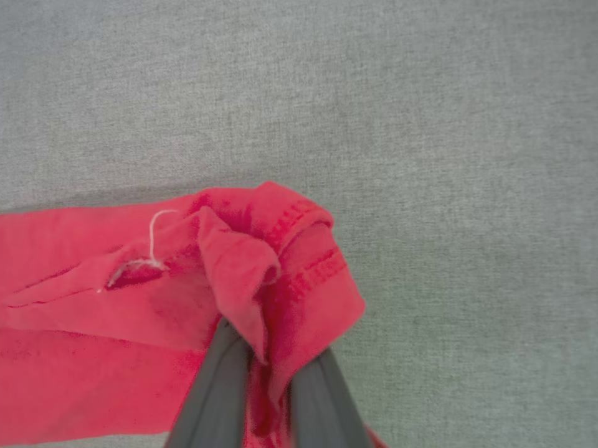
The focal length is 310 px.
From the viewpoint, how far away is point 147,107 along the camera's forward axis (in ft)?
0.552

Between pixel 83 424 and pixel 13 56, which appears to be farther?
pixel 13 56

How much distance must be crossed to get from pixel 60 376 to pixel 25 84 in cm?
18.9

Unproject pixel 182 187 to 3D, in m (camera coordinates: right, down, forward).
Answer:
(-0.063, -0.020, 0.160)

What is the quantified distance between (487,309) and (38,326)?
223mm

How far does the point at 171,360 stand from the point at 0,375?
0.111 m

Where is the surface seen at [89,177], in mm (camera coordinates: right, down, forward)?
(-123, -27, 167)

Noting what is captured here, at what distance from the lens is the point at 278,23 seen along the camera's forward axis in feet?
0.551

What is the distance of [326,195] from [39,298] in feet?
0.538

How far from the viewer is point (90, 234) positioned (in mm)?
150

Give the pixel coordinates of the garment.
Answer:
(274, 273)

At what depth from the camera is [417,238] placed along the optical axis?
0.488 feet

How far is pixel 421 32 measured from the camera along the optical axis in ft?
0.530

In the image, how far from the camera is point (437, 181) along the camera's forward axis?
0.151m

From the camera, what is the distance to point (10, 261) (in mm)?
156

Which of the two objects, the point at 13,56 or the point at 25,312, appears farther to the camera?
the point at 13,56

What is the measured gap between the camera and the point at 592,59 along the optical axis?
15.4 cm
